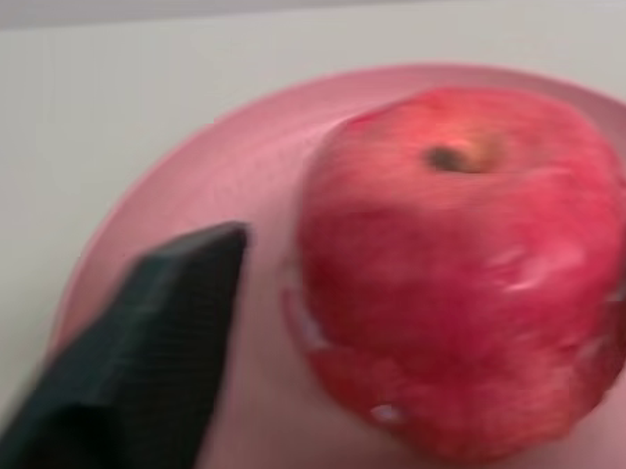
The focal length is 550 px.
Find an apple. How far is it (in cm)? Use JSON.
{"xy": [467, 307], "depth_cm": 8.3}
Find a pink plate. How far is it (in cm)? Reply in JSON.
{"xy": [343, 464], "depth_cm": 10.2}
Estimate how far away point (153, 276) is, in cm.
7.1
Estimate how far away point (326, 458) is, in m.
0.101
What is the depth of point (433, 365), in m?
0.087
